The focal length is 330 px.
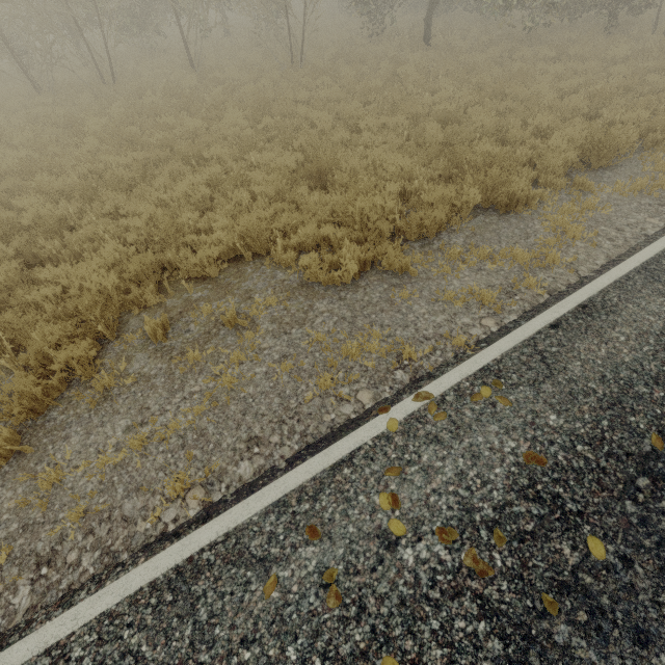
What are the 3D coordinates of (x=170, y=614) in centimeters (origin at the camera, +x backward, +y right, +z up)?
(-251, -122, -213)

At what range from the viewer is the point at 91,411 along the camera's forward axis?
3967mm

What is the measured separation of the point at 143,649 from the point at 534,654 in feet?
8.83

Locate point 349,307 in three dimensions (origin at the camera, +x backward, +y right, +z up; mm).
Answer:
(-4824, 249, 369)

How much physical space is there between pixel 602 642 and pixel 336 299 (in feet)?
13.5

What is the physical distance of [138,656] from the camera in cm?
237

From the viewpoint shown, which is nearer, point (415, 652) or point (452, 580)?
point (415, 652)

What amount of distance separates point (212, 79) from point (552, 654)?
60.1ft

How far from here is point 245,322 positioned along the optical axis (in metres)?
4.65

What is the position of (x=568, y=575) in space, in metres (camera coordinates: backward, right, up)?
(-2.44, 1.74, -1.78)

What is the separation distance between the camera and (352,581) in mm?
2537

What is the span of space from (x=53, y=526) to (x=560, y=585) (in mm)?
4364

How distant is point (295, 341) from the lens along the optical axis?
176 inches

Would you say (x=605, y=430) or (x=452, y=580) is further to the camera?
(x=605, y=430)

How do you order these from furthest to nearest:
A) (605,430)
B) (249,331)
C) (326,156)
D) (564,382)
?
1. (326,156)
2. (249,331)
3. (564,382)
4. (605,430)

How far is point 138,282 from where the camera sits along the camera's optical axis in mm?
5352

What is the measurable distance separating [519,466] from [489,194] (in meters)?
5.02

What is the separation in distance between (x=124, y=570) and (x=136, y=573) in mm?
131

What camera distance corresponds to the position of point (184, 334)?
4711mm

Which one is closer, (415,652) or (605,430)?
(415,652)

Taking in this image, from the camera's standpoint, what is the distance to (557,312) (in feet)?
14.0

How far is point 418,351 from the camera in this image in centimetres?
420

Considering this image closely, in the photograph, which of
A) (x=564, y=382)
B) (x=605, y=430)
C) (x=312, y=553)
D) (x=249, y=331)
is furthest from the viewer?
(x=249, y=331)
